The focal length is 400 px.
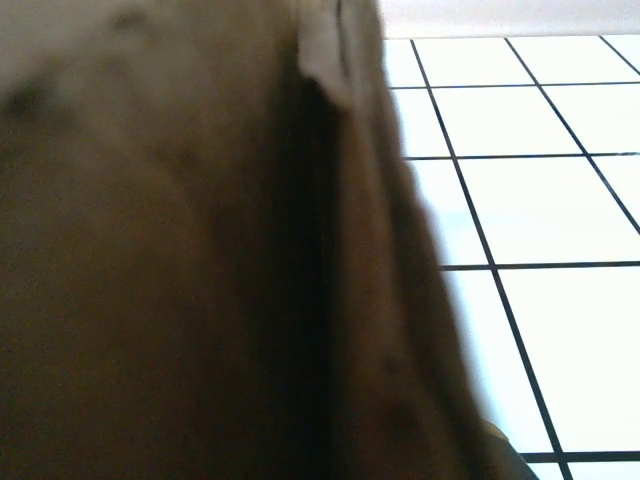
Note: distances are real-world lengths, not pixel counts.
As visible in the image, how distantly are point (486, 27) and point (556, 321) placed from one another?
36.9 cm

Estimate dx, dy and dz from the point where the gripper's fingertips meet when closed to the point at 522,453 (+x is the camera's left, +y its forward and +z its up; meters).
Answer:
(-0.085, 0.075, -0.055)

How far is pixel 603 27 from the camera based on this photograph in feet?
1.417

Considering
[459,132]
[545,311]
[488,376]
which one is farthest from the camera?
[459,132]

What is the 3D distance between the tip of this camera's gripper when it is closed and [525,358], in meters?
0.144

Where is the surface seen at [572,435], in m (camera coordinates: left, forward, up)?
(-0.111, 0.172, -0.084)

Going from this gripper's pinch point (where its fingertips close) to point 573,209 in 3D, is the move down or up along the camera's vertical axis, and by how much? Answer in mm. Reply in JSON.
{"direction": "up", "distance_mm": 57}

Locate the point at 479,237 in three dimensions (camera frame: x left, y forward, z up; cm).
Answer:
(-9.9, 24.4, 0.4)

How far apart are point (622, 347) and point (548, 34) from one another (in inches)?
14.54

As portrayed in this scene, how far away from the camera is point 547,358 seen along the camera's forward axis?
0.194 m

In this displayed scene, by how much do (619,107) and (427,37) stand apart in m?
0.197

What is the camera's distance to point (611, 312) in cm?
20.9

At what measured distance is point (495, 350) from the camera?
197 millimetres

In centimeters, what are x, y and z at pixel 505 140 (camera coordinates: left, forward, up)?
(-14.4, 30.5, 8.1)

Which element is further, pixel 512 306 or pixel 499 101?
pixel 499 101

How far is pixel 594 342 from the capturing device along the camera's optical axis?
0.199 meters

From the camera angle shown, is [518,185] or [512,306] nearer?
[512,306]

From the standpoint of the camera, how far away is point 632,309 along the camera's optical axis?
0.210 m

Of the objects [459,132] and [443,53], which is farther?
[443,53]

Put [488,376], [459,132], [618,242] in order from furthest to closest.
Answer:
[459,132] > [618,242] > [488,376]

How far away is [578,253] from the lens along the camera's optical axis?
0.234 metres

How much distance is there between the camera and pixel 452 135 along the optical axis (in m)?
0.310

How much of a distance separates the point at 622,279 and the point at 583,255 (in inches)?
0.90

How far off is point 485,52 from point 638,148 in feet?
0.571

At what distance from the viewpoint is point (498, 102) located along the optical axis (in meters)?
0.339

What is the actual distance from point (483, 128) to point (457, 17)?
0.199 metres
